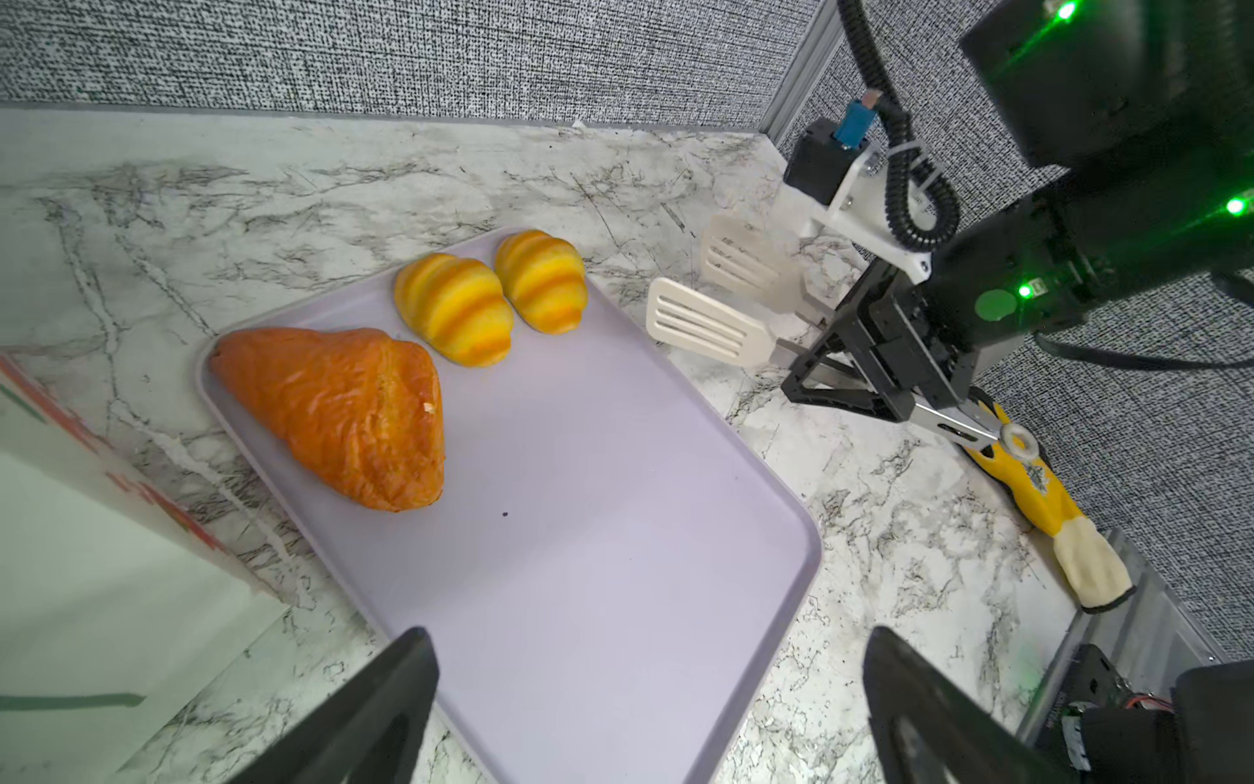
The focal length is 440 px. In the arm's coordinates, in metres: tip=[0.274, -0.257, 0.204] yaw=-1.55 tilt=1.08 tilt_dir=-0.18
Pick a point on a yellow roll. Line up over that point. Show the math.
Yellow roll: pixel (450, 300)
Where the gripper would land: (516, 688)
Gap right in the picture ≈ -0.083 m
Gap up in the picture ≈ 0.210 m
Picture right, in the arm's axes = (cos(yaw), sin(yaw)) = (cos(-1.55), sin(-1.55)) = (0.021, -1.000)
Picture up, in the arm's axes = (-sin(yaw), cos(yaw)) = (1.000, 0.021)
Move = gap right * picture right + gap up * picture up = -0.083 * (0.021, -1.000) + 0.210 * (1.000, 0.021) = (0.208, 0.087) m
Goal = tip + move = (0.274, -0.257) + (0.208, 0.087) = (0.482, -0.170) m
Distance to move = sqrt(0.208^2 + 0.087^2) = 0.225 m
Lined up before the move (within 0.02 m)? 0.225 >= 0.02, so no
